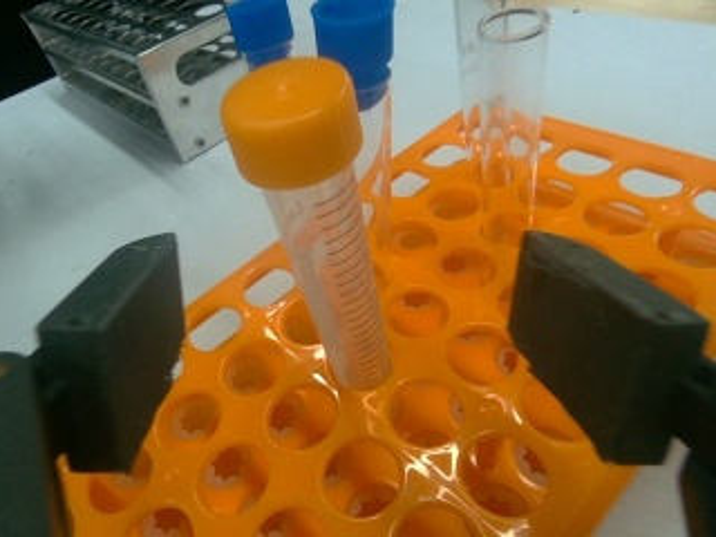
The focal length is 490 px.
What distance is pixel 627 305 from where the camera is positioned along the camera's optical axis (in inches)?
2.88

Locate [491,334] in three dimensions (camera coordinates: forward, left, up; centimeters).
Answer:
(13.9, -3.7, -1.8)

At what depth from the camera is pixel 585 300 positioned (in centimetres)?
8.0

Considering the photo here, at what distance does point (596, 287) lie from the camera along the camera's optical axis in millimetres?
78

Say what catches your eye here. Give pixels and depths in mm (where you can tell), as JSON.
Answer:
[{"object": "open glass tube", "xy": [511, 101]}, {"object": "orange rack", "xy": [620, 224], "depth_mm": 163}, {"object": "orange-capped tube", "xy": [318, 211], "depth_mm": 82}]

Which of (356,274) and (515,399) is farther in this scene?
(515,399)

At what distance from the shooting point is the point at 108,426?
6.8cm

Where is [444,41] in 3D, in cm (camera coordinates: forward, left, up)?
(38.4, -6.6, 17.7)

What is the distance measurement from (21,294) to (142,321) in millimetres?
230

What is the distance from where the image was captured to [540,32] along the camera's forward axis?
0.108 meters

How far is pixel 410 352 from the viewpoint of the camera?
0.446 ft

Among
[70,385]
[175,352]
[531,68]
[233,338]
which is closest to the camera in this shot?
[70,385]

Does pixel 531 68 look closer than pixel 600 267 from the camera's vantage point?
No

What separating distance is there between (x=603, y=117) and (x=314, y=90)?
261 millimetres

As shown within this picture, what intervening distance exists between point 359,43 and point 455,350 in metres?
0.083

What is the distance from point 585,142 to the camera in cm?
18.9

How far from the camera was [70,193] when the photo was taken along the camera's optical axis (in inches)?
12.46

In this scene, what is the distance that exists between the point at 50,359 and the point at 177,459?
2.69 inches
